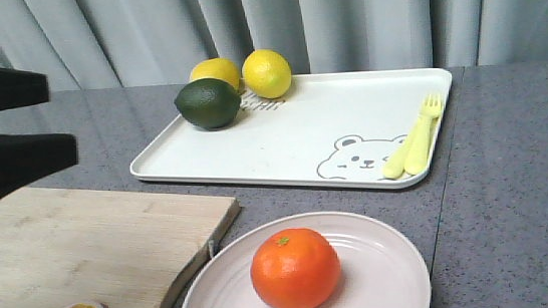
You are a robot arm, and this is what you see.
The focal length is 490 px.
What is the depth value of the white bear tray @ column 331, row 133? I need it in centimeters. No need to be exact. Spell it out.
sixty-one centimetres
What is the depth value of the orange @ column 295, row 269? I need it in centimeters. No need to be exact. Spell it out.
thirty-seven centimetres
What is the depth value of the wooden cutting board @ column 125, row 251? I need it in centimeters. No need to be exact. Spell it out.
forty-nine centimetres
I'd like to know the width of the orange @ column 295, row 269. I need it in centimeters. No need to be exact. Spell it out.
seven centimetres
